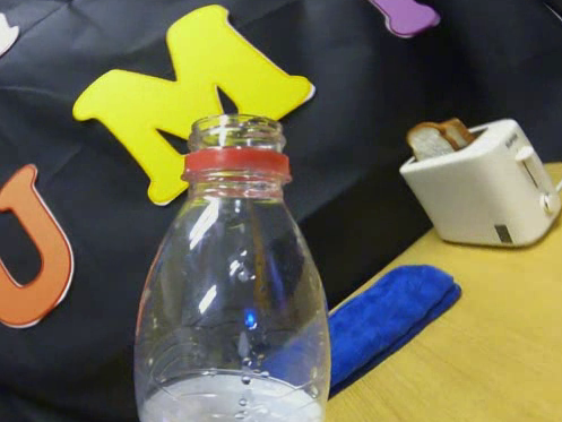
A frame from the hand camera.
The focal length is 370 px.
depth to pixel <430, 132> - 48.5 cm
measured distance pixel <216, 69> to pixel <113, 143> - 22.2 cm
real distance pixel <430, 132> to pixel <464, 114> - 21.1 cm
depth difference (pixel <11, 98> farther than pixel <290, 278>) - 44.2 cm
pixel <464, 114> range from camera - 61.7 cm
